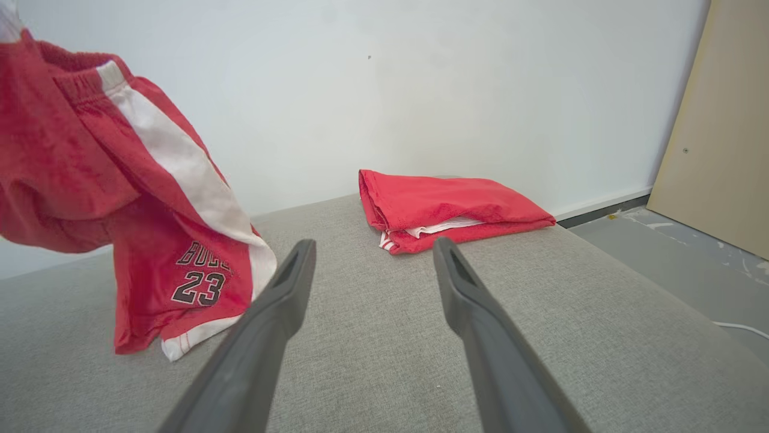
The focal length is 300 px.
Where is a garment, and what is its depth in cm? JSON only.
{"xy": [412, 203], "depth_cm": 33.5}
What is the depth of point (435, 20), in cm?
54.4
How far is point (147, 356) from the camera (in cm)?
22.5
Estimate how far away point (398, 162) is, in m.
0.643
